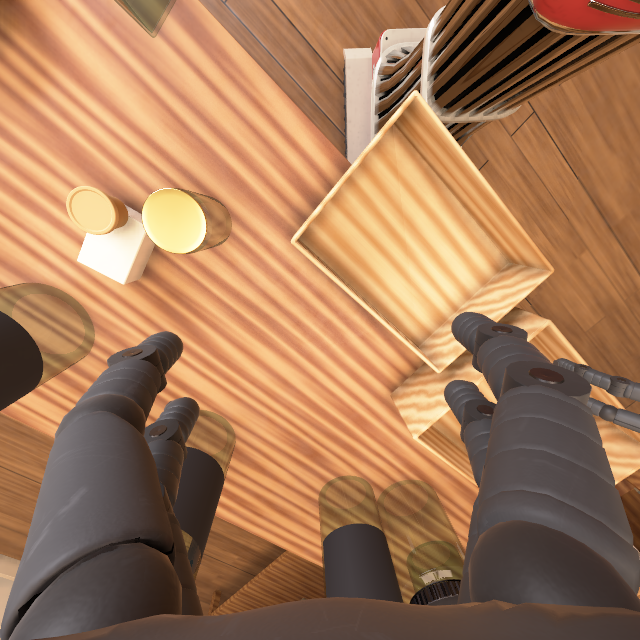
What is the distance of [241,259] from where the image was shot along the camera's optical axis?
59.3 centimetres

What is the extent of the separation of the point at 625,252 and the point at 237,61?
2064mm

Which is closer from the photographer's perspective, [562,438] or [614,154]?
[562,438]

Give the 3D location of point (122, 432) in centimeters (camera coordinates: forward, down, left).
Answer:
(6.1, 2.6, 4.5)

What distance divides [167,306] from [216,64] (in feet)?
1.552

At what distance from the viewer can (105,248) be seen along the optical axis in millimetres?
511

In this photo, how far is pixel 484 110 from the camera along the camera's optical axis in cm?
64.1

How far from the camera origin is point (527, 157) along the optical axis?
1275 millimetres

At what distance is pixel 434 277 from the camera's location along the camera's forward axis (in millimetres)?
628

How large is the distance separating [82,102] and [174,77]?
0.171 metres

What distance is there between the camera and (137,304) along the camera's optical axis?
61.1 centimetres

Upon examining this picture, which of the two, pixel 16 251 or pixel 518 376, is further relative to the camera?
pixel 16 251

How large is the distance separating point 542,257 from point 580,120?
4.344 ft

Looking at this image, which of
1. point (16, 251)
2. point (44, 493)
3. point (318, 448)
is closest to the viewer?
point (44, 493)

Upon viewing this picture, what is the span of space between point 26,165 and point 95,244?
198mm

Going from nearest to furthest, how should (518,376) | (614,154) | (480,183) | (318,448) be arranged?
(518,376)
(480,183)
(318,448)
(614,154)

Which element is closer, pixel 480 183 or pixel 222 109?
pixel 480 183

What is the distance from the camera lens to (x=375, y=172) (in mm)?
544

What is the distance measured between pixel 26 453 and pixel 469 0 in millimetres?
2750

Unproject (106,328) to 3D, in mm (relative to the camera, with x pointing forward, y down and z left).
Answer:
(626, 20, 495)

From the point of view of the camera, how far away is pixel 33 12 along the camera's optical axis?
43.9cm

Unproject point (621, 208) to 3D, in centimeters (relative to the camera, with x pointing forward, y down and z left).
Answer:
(138.6, -57.2, -154.8)

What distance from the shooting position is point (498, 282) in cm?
61.4
